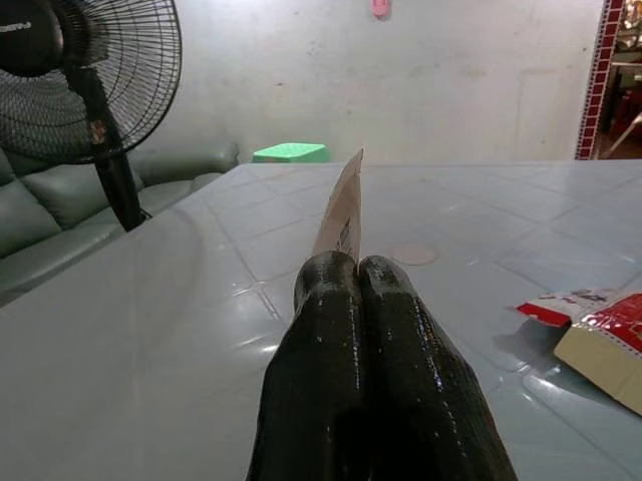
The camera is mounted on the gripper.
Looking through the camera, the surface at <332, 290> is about 7.4cm away.
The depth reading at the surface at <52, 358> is 31.9cm.
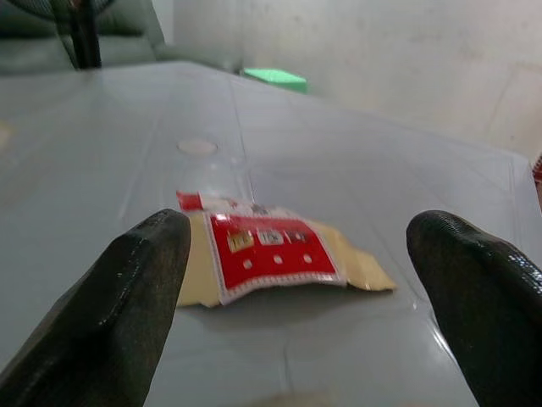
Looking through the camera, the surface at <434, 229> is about 9.0cm away.
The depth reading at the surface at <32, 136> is 38.3cm.
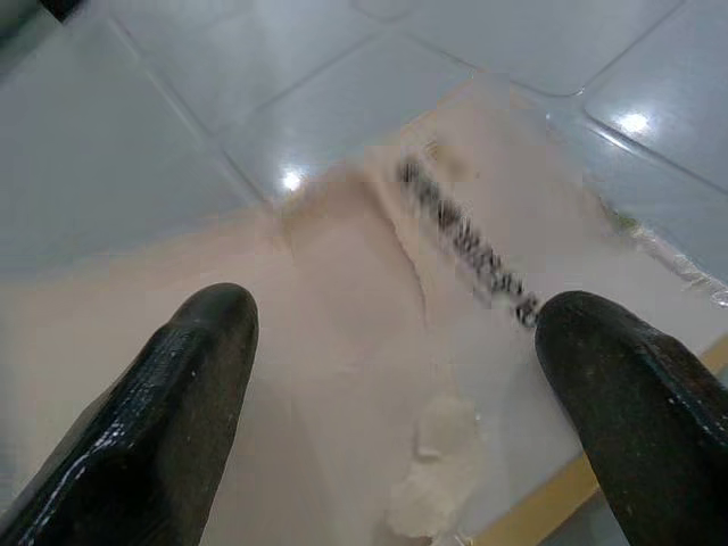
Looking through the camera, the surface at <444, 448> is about 9.6cm away.
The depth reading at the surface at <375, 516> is 9.0cm.
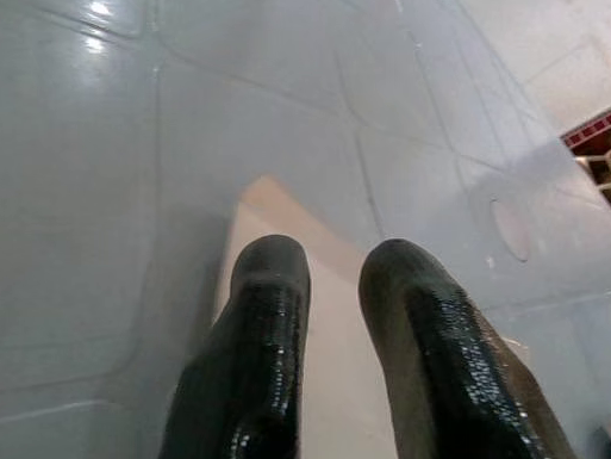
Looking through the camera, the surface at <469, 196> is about 31.6cm away.
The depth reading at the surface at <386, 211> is 22.8cm.
